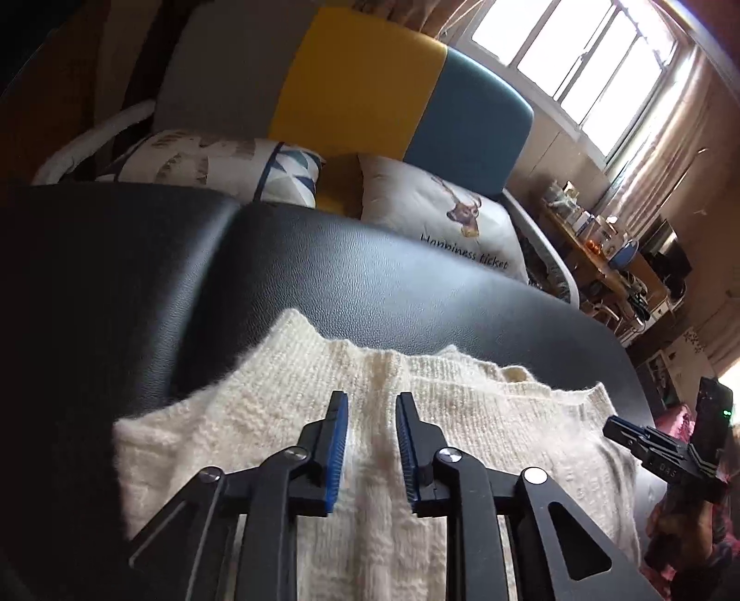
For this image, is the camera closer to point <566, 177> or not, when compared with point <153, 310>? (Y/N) N.
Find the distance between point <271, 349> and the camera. About 0.175 m.
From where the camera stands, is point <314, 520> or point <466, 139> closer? Point <314, 520>.
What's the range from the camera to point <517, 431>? About 0.182 m.
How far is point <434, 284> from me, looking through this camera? About 0.288 m.
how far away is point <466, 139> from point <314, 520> About 0.907 m.
